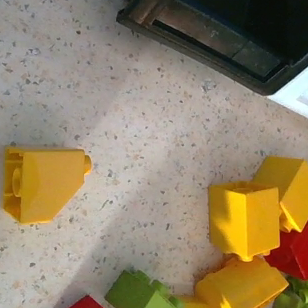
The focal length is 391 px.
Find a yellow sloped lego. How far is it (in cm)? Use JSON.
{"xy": [40, 182], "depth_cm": 16.8}
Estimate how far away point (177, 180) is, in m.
0.246
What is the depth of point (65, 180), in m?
0.174
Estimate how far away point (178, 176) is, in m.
0.247
